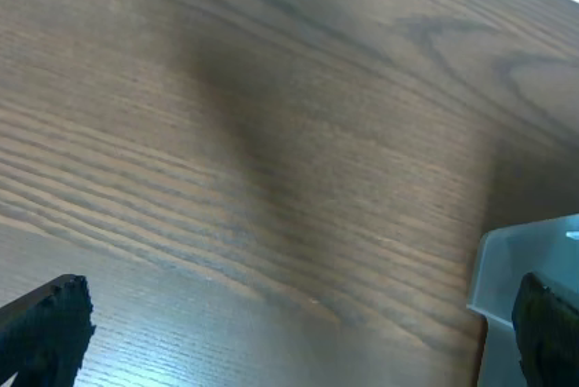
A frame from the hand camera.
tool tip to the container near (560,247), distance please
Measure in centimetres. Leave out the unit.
23.7
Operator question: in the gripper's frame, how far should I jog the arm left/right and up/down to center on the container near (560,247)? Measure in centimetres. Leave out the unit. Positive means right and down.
[16.1, 10.3]
